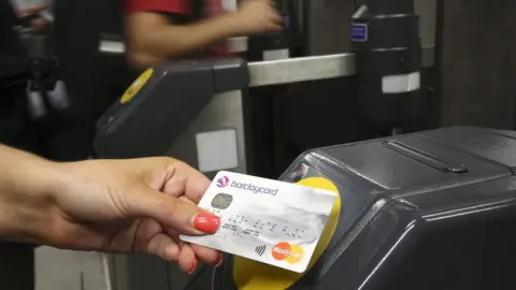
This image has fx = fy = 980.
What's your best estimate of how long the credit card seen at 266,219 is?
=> about 0.082 meters
